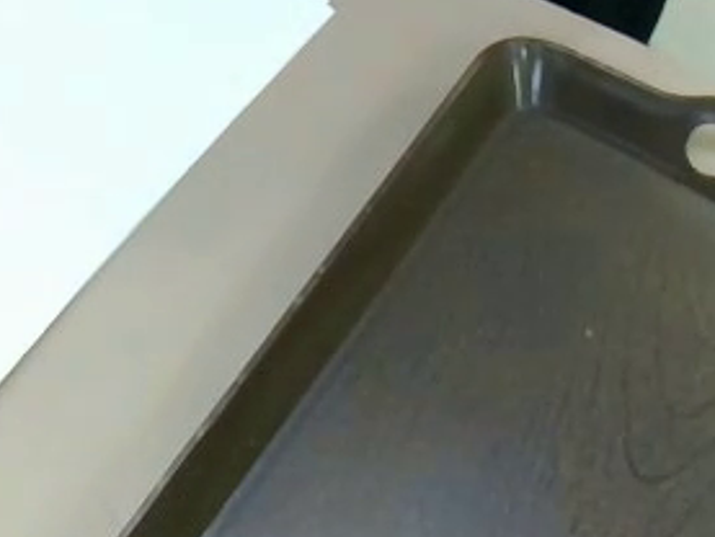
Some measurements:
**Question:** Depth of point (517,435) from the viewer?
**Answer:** 0.367 metres.

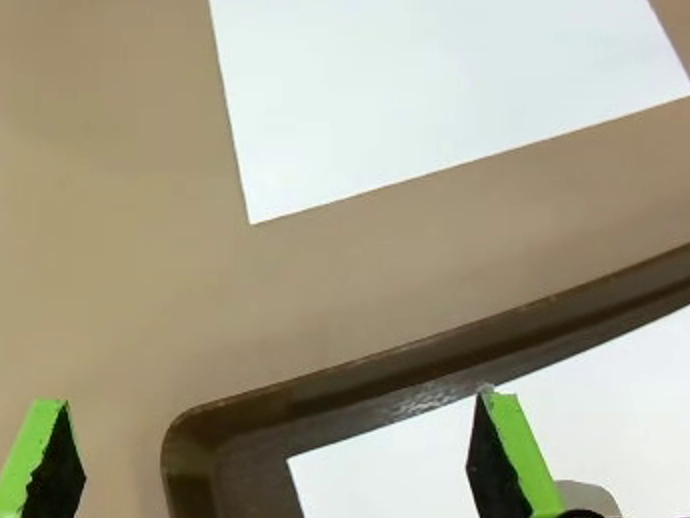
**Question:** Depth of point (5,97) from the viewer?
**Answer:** 0.528 metres.

